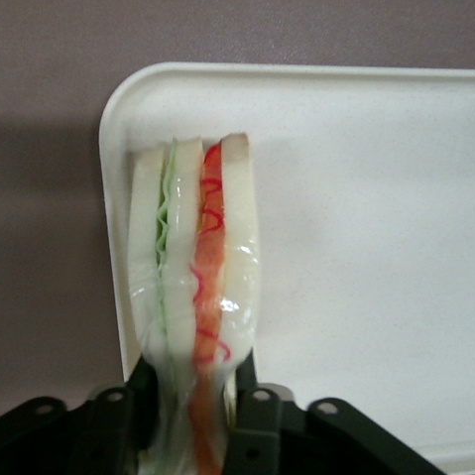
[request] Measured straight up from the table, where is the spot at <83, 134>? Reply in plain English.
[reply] Measured up from the table, the spot at <83, 134> is at 0.0 centimeters.
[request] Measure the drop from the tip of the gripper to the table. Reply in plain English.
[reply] The fingertips are 5.5 centimeters off the table.
